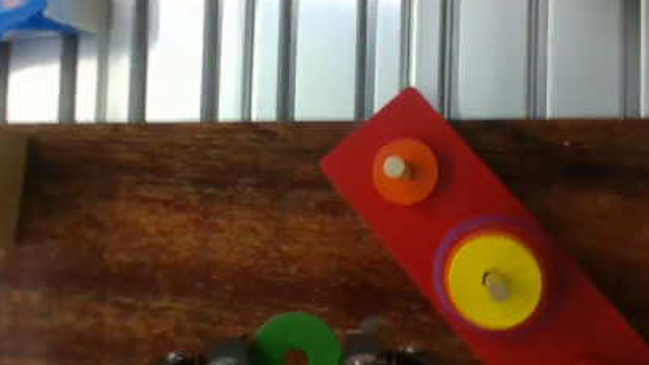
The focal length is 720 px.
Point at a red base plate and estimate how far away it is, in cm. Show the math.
Position in the image: (584, 333)
Edge pixels: (453, 327), (550, 241)
Size in pixels = √((550 − 453)² + (327 − 241)²) = 130 px
Real size ≈ 5.4 cm
Distance = focal length × real size ÷ size in pixels = 720 × 5.4 ÷ 130 = 29.9 cm
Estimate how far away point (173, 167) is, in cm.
34.3
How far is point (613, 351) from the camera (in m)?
0.29
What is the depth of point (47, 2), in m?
0.33
